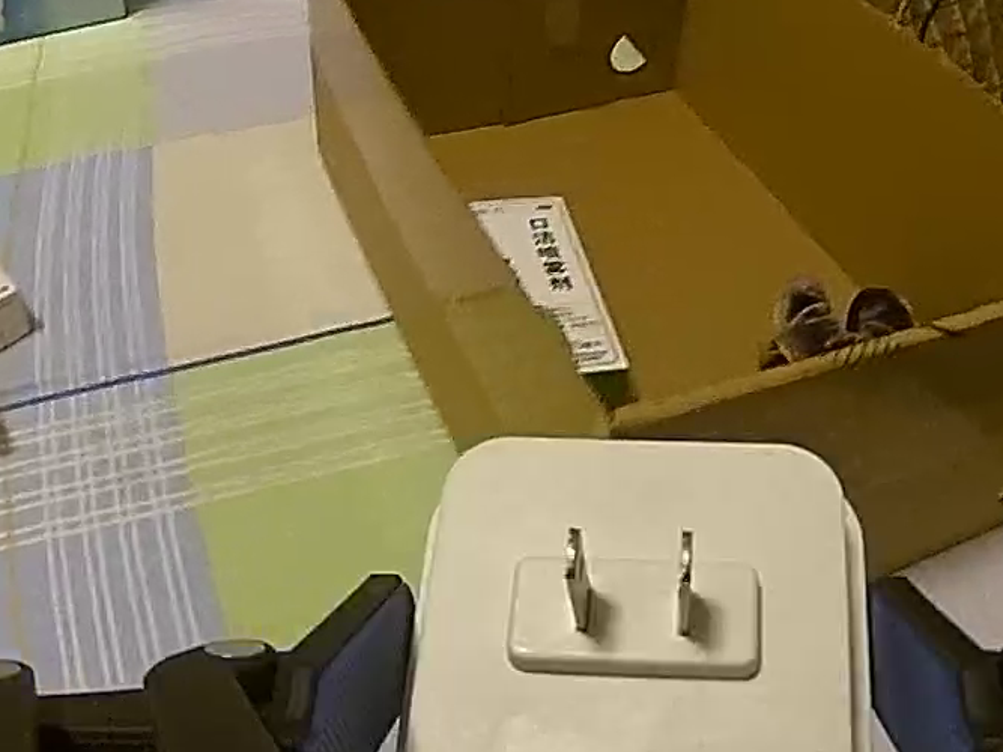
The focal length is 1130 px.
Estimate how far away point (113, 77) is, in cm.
60.8
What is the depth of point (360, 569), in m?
0.386
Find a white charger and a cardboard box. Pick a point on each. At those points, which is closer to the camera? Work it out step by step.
White charger: at (641, 658), depth ≈ 12.8 cm
Cardboard box: at (784, 134), depth ≈ 55.5 cm
Compare the depths: 12.8 < 55.5
Closer: white charger
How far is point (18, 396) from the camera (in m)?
0.425
